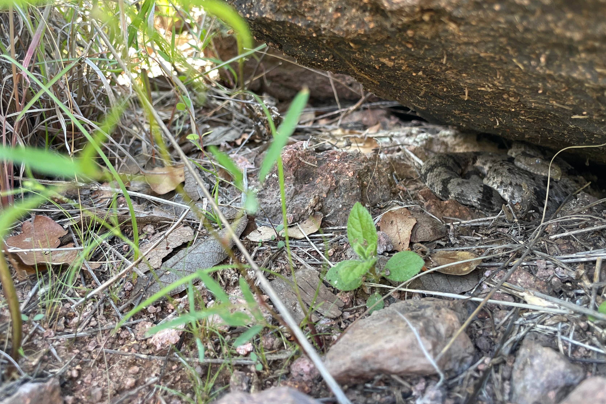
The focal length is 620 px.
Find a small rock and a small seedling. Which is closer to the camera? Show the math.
Small rock: pixel (400, 342), depth ~ 32.8 cm
Small seedling: pixel (369, 256), depth ~ 37.9 cm
Depths: 32.8 < 37.9
Closer to the camera: small rock
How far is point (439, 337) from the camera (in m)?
0.337
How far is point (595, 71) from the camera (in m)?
0.333
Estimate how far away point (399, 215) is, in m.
0.467
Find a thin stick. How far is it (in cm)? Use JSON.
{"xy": [131, 265], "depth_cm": 39.3}
